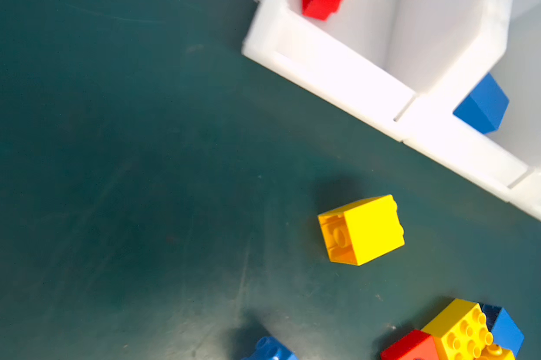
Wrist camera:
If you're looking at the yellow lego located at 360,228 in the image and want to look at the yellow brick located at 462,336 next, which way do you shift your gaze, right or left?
Right.
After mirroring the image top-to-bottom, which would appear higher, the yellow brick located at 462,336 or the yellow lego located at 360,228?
The yellow brick.
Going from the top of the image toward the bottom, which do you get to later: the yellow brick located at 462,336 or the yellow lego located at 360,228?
The yellow brick.
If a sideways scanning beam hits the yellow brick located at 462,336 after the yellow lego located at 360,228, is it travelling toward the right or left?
Right.
